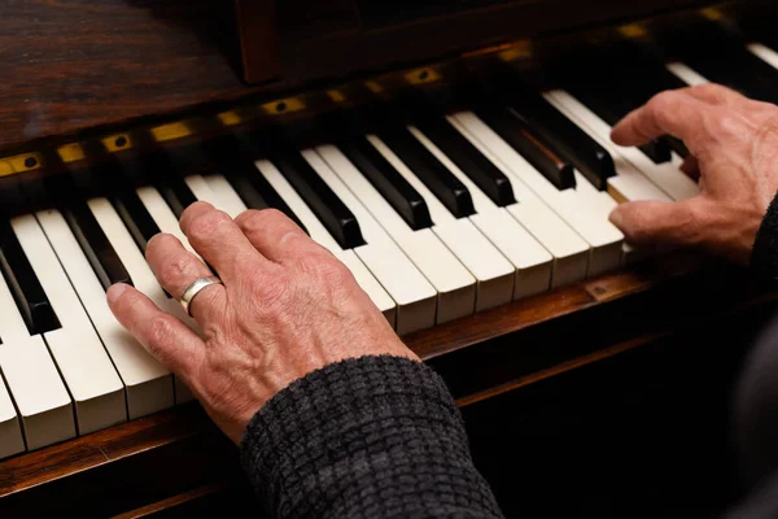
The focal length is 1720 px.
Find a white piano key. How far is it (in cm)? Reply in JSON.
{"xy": [73, 339], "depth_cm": 72.7}
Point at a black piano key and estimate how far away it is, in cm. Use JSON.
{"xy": [562, 134], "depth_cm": 88.2}
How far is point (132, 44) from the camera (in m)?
0.80
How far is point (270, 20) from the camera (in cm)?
80.0
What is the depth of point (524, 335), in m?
0.79
